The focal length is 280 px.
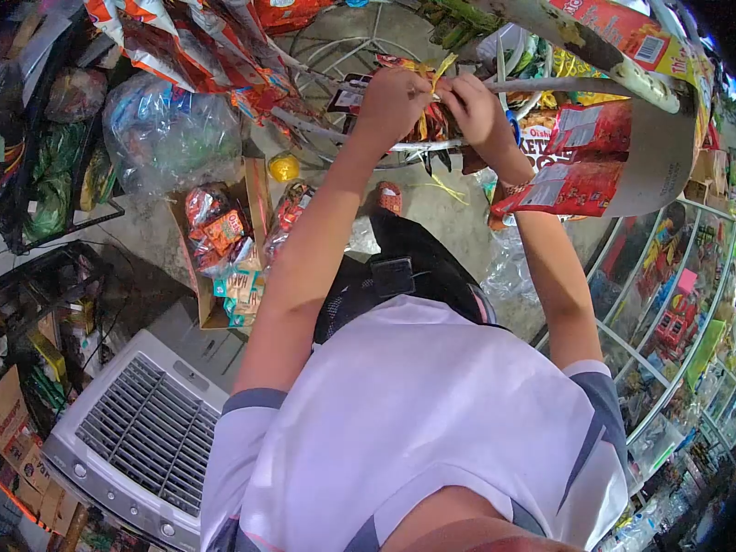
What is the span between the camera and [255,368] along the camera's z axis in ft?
0.83

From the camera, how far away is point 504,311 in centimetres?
162.1

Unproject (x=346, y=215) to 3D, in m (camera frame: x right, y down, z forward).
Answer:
(-0.025, -0.069, 0.319)

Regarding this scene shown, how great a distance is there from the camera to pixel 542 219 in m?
0.30

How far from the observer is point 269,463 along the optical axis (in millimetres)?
150

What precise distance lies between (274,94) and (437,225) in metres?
1.04

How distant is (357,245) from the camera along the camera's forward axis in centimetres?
132.9

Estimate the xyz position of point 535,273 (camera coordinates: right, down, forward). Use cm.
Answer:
(22.6, -0.5, 33.2)

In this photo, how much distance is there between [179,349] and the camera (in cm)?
98.8

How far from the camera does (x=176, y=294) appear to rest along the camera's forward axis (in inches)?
52.44

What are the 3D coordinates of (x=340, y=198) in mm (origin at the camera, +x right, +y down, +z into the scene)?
(-30, -87, 310)

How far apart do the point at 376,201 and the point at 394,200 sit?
0.264 feet

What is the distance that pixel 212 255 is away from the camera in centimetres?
103.6

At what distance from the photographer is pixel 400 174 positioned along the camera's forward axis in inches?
48.81
